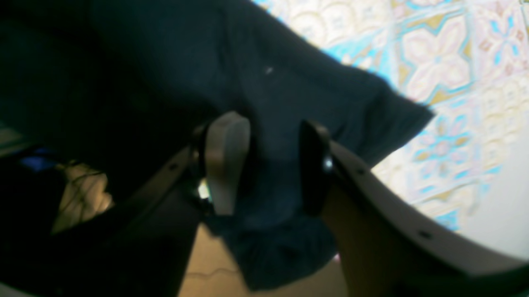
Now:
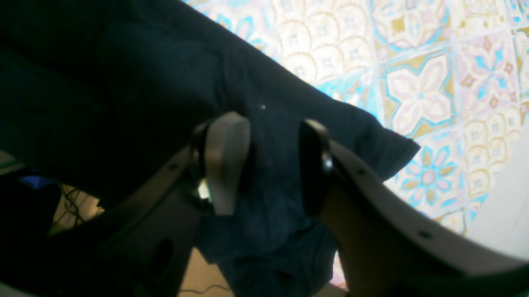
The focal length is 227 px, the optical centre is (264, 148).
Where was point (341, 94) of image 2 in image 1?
[352, 57]
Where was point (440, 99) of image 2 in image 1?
[458, 63]
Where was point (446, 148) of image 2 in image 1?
[462, 117]
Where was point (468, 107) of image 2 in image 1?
[486, 73]
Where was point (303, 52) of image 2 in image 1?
[312, 10]
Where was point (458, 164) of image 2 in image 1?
[474, 134]
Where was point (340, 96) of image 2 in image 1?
[351, 59]
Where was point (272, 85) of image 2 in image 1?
[281, 42]
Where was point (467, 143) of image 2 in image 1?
[484, 112]
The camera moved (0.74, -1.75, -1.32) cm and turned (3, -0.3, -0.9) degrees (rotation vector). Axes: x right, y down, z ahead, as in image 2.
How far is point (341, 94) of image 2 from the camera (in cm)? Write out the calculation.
In image 1: (352, 57)
Lens distortion: small
Corrected for the turn = (352, 57) rotated by (-3, 0.3, 0.9) degrees = (353, 72)
Disparity in y = 72 − 94 = -22 px
Pixels from centre = 72 − 148 = -76 px
Depth = (focal length × move down − pixels from centre × move ahead) / disparity = (227 × (-1.75) − (-76) × (-1.32)) / (-22) = (-397.25 − 100.32) / (-22) = -497.57 / (-22) = 22.6 cm
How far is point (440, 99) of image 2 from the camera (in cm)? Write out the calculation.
In image 1: (458, 63)
Lens distortion: small
Corrected for the turn = (458, 63) rotated by (-3, 0.3, 0.9) degrees = (458, 79)
Disparity in y = 79 − 99 = -20 px
Pixels from centre = 79 − 148 = -69 px
Depth = (focal length × move down − pixels from centre × move ahead) / disparity = (227 × (-1.75) − (-69) × (-1.32)) / (-20) = (-397.25 − 91.08) / (-20) = -488.33 / (-20) = 24.4 cm
